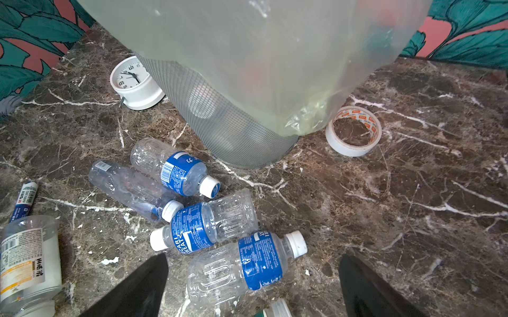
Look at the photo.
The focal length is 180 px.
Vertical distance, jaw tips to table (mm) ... 209
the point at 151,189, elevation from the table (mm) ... 49
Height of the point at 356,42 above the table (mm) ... 235
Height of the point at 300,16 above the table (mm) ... 256
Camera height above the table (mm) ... 315
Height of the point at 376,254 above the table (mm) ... 0
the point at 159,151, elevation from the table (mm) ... 60
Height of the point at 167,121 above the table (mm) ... 0
